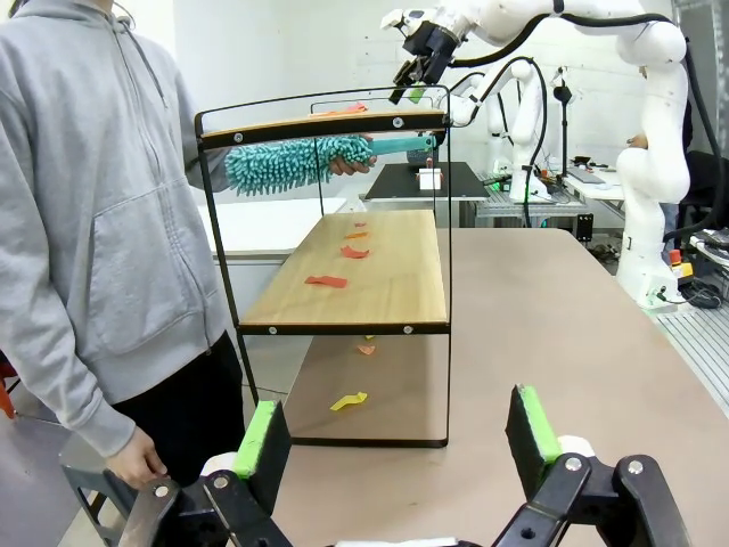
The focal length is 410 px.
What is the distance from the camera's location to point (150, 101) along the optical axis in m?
0.50

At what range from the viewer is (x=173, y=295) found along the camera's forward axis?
0.54 metres

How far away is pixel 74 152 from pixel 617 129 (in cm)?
407.4

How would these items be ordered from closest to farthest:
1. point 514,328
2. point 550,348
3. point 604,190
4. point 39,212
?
1. point 39,212
2. point 550,348
3. point 514,328
4. point 604,190

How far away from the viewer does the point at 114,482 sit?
0.84 metres

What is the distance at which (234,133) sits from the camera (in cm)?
30.9

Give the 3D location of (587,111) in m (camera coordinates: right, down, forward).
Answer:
(2.006, -1.529, 3.146)

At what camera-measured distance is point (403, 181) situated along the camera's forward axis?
226.8 centimetres

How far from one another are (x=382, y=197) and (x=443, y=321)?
1.69 metres

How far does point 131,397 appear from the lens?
0.48m

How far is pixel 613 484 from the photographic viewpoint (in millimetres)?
83

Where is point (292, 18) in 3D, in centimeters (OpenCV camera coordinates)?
(-64.2, -228.8, 307.6)

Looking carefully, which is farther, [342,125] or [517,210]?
[517,210]

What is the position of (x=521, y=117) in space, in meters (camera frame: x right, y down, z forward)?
(0.747, -0.779, 1.783)

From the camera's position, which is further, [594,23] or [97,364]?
[594,23]

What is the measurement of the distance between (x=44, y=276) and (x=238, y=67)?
2419 mm

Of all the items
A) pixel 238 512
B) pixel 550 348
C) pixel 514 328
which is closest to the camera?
pixel 238 512

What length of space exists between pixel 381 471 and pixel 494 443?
0.429 ft

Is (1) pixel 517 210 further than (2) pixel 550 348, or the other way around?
(1) pixel 517 210

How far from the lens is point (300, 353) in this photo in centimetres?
221.1

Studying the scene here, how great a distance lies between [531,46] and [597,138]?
103.2cm

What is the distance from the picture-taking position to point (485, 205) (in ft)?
6.49

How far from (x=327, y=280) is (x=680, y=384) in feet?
1.67
